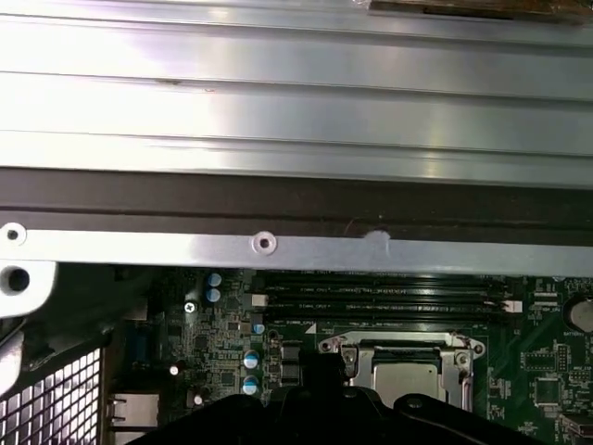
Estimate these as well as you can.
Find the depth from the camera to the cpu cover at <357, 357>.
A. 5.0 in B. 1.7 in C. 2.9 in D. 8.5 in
D

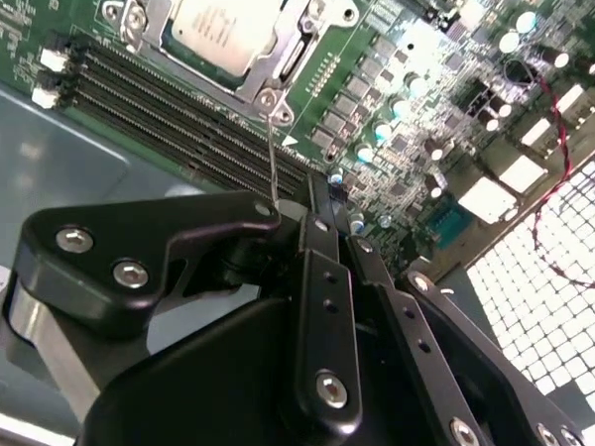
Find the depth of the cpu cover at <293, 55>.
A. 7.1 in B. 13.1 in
A

